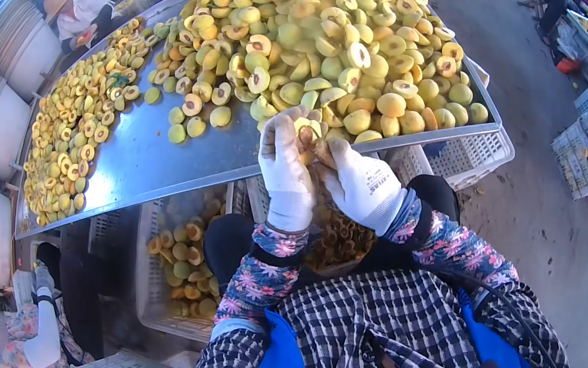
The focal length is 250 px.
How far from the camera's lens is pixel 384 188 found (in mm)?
298

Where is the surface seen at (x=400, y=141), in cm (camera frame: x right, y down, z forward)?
(20.9, -8.7, 46.1)

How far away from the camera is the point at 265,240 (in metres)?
0.309

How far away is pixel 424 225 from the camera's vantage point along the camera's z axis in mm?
296

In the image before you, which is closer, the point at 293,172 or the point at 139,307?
the point at 293,172

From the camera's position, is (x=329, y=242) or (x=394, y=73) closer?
(x=394, y=73)

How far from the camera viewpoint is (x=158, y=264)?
29.67 inches

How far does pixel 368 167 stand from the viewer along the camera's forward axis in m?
0.299

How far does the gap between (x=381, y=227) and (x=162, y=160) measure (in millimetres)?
585

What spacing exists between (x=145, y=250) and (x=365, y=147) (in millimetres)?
745

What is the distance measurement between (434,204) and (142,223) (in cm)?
83.8

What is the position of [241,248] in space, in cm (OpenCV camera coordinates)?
(-10.7, 12.8, 48.4)

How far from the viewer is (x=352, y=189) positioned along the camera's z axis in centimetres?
29.6

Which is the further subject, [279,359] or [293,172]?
[293,172]

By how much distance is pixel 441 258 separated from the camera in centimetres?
28.8

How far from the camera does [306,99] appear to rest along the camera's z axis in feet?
1.673

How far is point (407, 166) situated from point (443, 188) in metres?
0.319

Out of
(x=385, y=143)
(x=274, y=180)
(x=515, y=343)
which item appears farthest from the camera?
(x=385, y=143)

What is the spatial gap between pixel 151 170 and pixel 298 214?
0.522 meters

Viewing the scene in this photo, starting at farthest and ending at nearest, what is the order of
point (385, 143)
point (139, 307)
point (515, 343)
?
point (139, 307)
point (385, 143)
point (515, 343)

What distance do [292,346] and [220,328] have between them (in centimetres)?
13.0

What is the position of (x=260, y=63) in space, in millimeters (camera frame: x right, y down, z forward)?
(-82, -284, 542)

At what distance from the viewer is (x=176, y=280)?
716 millimetres
